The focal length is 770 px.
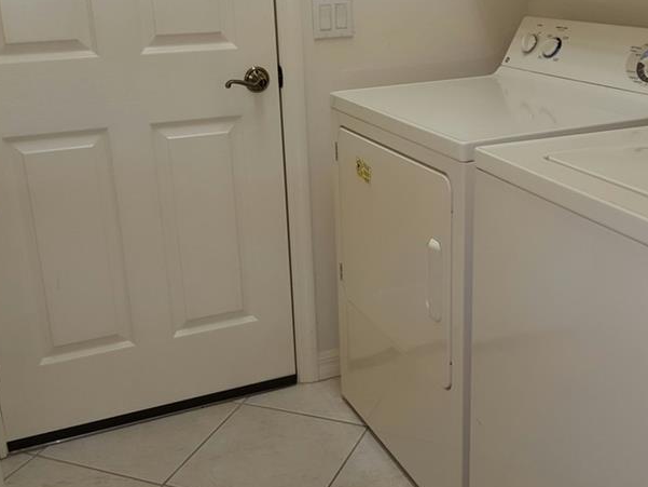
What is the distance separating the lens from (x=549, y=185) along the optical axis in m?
1.18

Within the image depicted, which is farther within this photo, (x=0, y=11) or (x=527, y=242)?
(x=0, y=11)

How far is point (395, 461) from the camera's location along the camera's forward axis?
2041mm

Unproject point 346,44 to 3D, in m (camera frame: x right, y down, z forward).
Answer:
(0.06, -0.55, 2.14)

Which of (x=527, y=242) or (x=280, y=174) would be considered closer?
(x=527, y=242)

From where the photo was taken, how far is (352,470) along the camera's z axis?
6.61ft

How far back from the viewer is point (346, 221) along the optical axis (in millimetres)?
2036

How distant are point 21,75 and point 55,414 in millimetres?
922

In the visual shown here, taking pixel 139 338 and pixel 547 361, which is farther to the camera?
pixel 139 338

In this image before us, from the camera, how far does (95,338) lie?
2.16 metres

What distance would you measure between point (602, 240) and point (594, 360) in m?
0.19

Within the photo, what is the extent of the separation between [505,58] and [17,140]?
133 cm

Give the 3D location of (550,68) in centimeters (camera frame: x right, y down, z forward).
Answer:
(60, -46, 201)

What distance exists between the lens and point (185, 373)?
228cm

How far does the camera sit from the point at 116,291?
214 cm

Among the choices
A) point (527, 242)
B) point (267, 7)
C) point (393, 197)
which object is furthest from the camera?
point (267, 7)

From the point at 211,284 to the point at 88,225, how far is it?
0.38m

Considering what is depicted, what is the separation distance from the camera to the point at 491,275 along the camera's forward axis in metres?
1.40

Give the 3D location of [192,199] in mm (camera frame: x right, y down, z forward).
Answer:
(-356, -121, 2124)

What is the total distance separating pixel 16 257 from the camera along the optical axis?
201 centimetres

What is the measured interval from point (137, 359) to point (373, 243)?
80cm

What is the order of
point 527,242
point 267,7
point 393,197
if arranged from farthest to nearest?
point 267,7 → point 393,197 → point 527,242

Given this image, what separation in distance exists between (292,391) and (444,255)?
101cm
